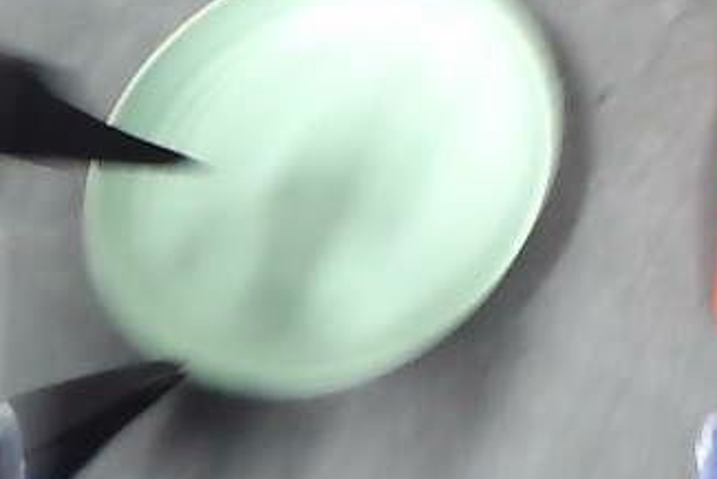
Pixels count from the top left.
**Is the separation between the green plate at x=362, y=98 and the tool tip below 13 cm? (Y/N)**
N

